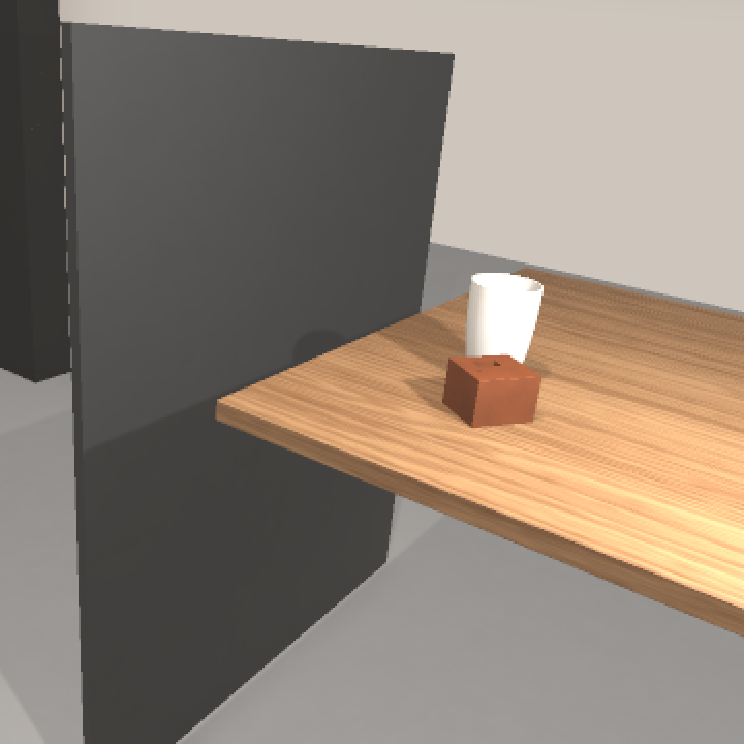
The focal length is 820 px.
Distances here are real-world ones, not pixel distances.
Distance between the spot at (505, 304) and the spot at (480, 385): 13.5 centimeters
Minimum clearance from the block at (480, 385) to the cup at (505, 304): 0.9 centimeters
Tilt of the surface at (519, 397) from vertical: 0°
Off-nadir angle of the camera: 68°
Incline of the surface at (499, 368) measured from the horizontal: 1°
